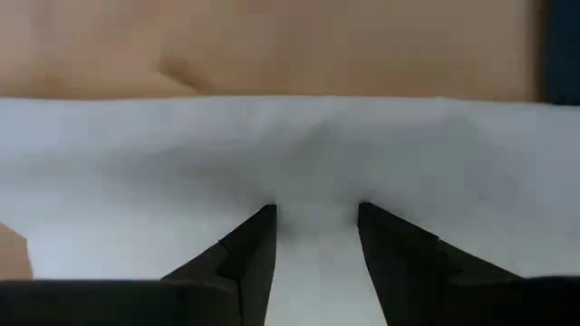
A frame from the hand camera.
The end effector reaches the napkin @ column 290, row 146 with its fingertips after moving 0.01 metres to the left, 0.03 metres up and 0.00 metres forward.
